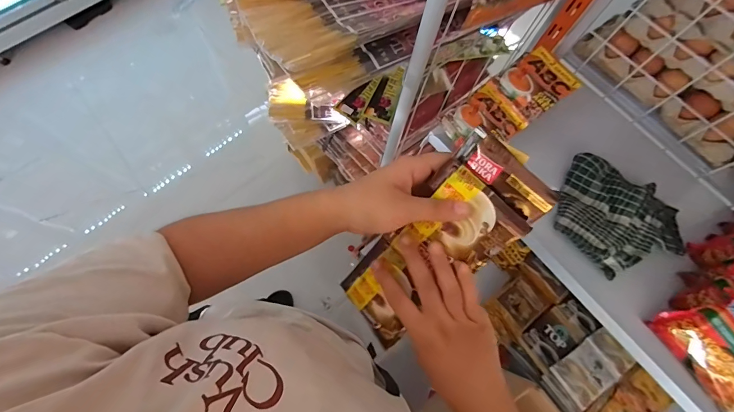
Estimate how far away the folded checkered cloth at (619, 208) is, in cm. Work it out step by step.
Endpoints: (577, 153), (680, 254)
Actual size ≈ 20.1 cm
Size in pixels = √((680 - 577)² + (254 - 153)²) = 144 px
Focal length ≈ 370 px
Distance from the camera = focal length × actual size / size in pixels = 370 × 20.1 / 144 = 51.6 cm
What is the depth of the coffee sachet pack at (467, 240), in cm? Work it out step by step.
Endpoints: (363, 314), (520, 161)
Actual size ≈ 21.3 cm
Size in pixels = √((520 - 363)² + (314 - 161)²) = 219 px
Distance from the camera = focal length × actual size / size in pixels = 370 × 21.3 / 219 = 36.0 cm
